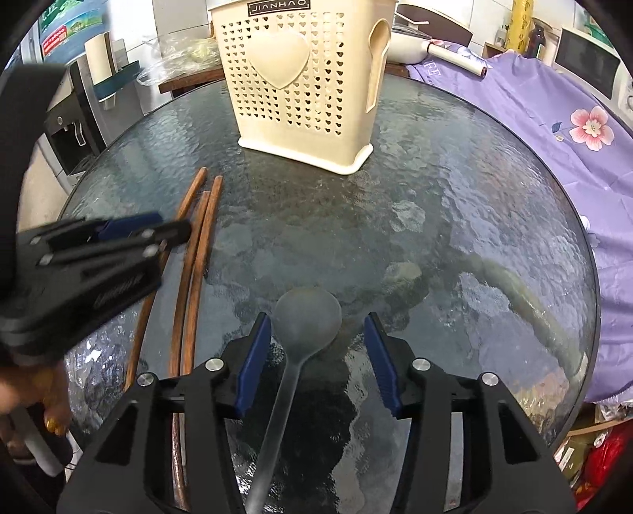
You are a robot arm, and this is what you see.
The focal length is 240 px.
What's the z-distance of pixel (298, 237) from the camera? approximately 6.5in
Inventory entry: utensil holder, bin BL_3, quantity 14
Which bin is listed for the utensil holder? Bin BL_3
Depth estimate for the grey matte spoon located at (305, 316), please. approximately 5.3in
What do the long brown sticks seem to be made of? They seem to be made of wood.
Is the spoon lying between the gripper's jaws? Yes, it is.
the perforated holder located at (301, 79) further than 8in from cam no
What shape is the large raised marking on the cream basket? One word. Heart
